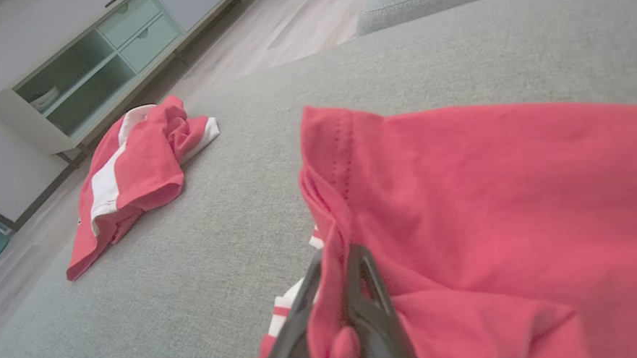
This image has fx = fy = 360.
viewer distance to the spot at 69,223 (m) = 1.59
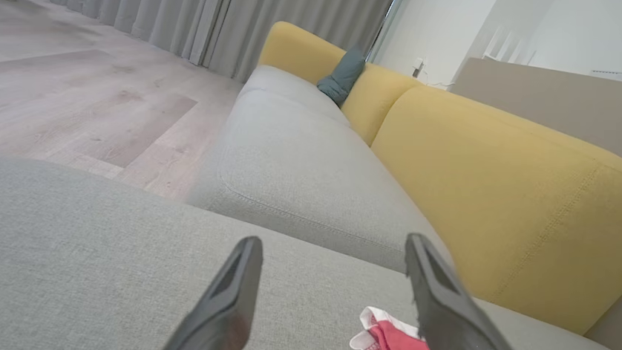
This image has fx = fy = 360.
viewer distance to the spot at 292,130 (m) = 1.06
